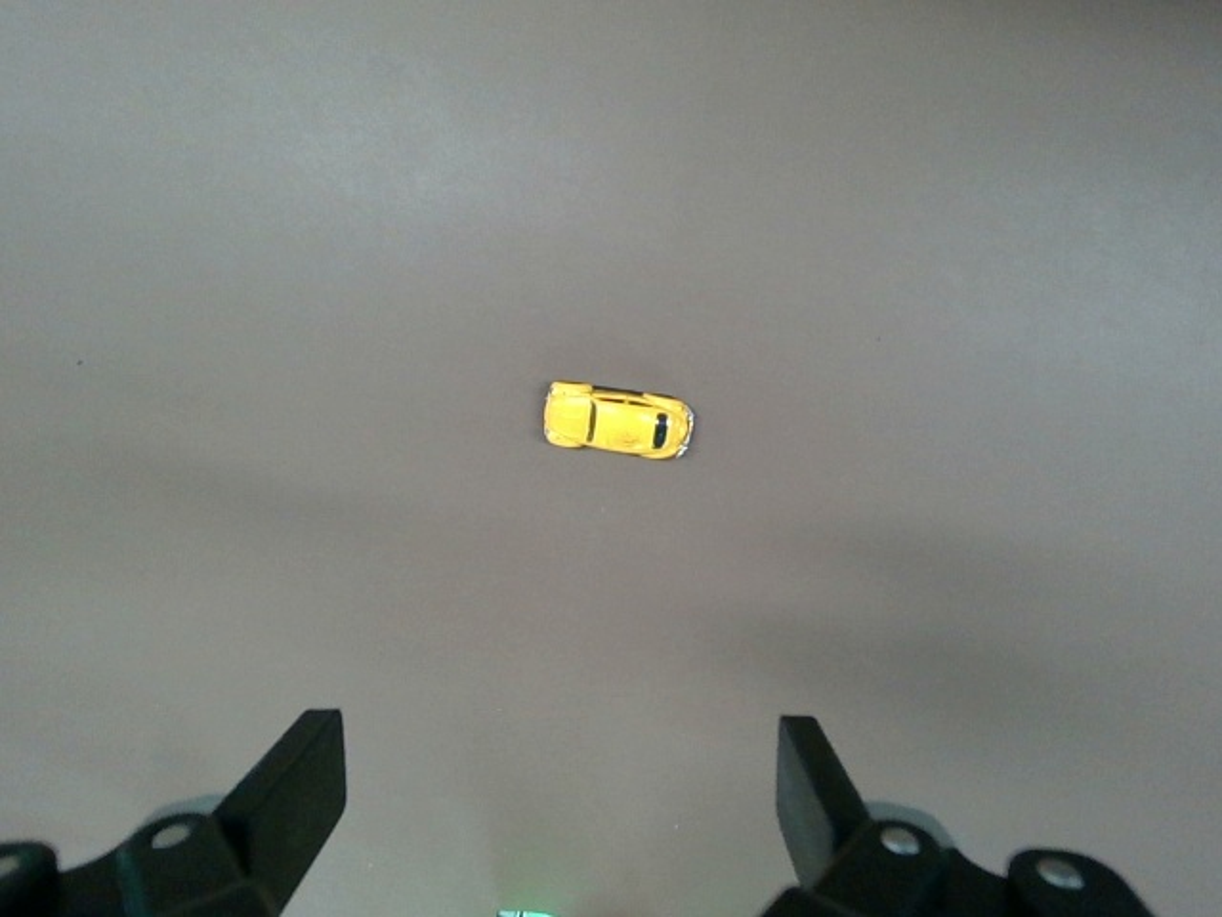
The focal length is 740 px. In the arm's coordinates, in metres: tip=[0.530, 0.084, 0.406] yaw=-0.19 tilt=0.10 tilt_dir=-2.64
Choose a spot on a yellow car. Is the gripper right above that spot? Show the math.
Yellow car: pixel (642, 425)
Spot straight below the gripper: (636, 449)
Error right in the picture ≈ 0.004 m
Error up in the picture ≈ 0.019 m
Picture right, in the arm's axes = (cos(yaw), sin(yaw)) = (cos(-0.19), sin(-0.19)) = (0.982, -0.189)
Picture up, in the arm's axes = (-sin(yaw), cos(yaw)) = (0.189, 0.982)
Move = error right × picture right + error up × picture up = 0.004 × (0.982, -0.189) + 0.019 × (0.189, 0.982) = (0.008, 0.018) m
Goal = tip + move = (0.530, 0.084) + (0.008, 0.018) = (0.538, 0.102) m
Distance to move = √(0.008² + 0.018²) = 0.01970 m
Lined up (within 0.02 m)? 0.01970 < 0.02, so yes
